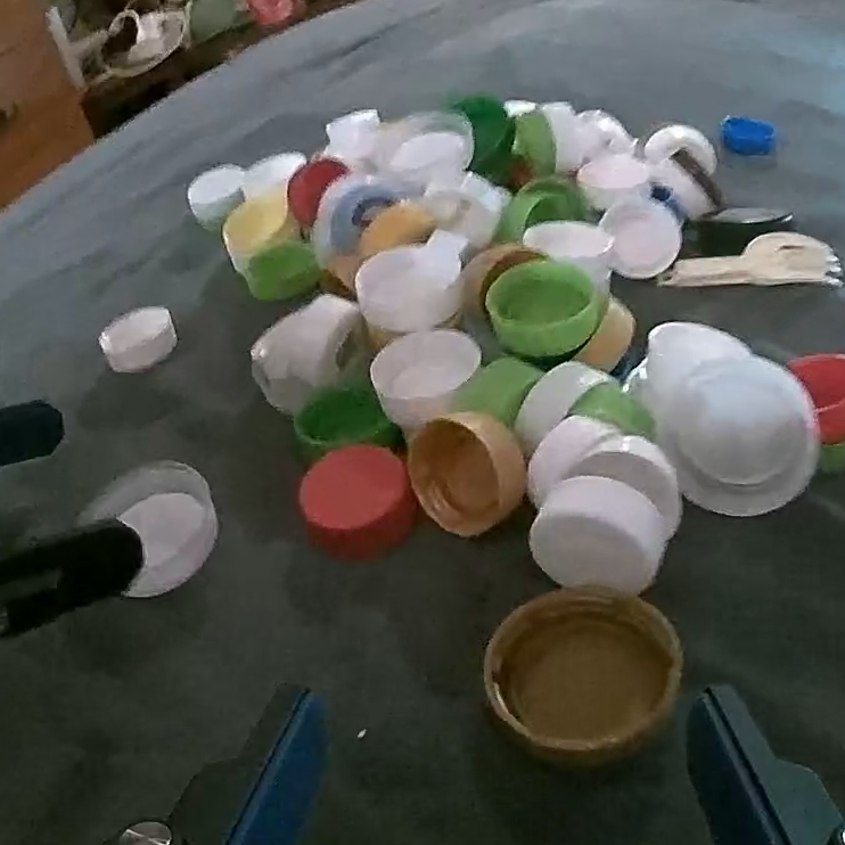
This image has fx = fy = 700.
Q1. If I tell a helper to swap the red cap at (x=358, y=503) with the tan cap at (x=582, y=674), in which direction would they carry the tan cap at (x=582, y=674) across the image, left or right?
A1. Left

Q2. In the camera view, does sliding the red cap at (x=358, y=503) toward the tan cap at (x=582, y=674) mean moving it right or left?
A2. Right

